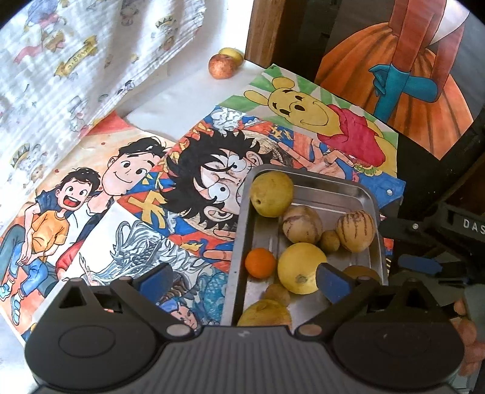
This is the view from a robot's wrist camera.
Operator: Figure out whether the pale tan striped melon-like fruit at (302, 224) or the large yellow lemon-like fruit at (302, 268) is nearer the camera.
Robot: large yellow lemon-like fruit
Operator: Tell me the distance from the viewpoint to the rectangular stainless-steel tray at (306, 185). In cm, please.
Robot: 32.0
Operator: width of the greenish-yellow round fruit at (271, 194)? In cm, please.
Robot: 5.1
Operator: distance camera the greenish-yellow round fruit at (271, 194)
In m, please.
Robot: 0.252
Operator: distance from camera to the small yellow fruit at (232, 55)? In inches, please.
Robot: 17.7
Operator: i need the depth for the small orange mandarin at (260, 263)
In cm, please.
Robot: 23.3
